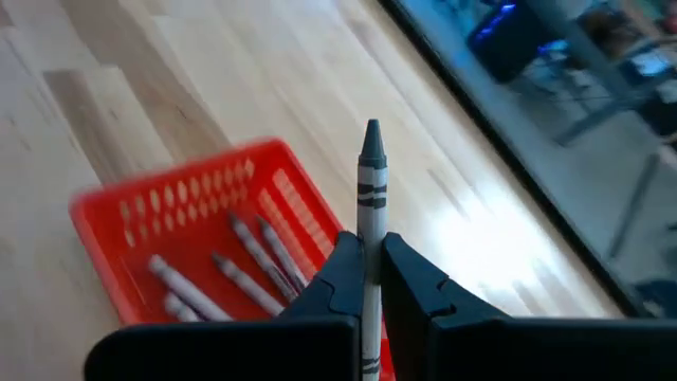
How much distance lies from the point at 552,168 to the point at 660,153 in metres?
2.51

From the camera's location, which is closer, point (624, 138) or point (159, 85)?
point (159, 85)

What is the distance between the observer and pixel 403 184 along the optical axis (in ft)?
1.09

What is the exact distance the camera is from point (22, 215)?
0.18m

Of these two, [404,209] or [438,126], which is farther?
[438,126]

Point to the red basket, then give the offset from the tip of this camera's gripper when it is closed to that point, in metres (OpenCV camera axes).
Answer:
(127, 212), offset (-0.118, -0.008, 0.058)

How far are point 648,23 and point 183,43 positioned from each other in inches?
118.98

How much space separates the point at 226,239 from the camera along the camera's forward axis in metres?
0.22

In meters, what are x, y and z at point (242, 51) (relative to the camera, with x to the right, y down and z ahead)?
(-0.095, -0.130, 0.315)

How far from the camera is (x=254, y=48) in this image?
0.32 m

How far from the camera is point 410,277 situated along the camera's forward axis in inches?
2.92

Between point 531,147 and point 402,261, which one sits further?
point 531,147

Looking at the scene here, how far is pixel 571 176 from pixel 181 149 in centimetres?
298.4

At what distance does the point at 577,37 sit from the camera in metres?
2.41

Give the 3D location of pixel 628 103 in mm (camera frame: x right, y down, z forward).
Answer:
(2079, -649, 2485)

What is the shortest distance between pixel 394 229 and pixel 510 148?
0.787ft

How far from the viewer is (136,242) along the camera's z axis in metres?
0.19

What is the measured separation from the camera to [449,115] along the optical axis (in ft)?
1.44

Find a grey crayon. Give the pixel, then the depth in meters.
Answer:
(370,201), 0.098 meters
